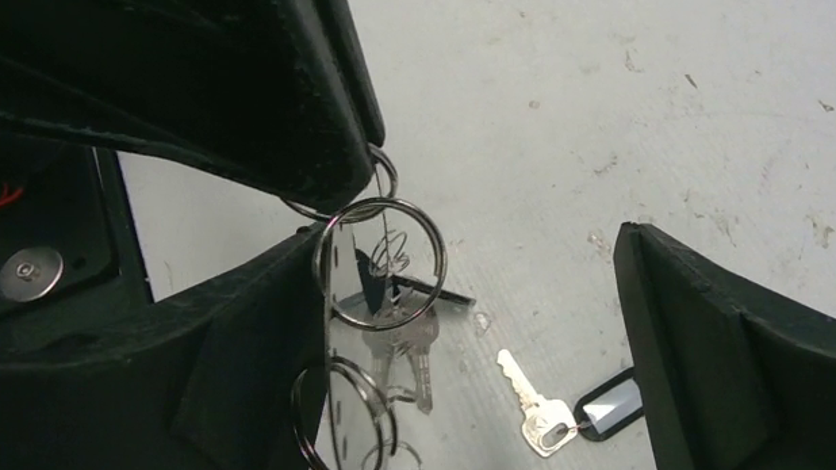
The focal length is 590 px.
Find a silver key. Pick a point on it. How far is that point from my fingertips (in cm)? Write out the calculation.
Where the fingertips would meet: pixel (483, 234), depth ≈ 14.9 cm
Silver key: pixel (548, 420), depth ≈ 28.3 cm
Ahead = object depth − fingertip depth = 28.3 − 14.9 = 13.4 cm
Right of the fingertips ≈ 2.9 cm
Down from the fingertips ≈ 10.7 cm
Total distance = √(ahead² + right² + down²) = √(13.4² + 2.9² + 10.7²) = 17.4 cm
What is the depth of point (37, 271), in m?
0.295
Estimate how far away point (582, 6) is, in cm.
42.3
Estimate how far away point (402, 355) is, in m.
0.293
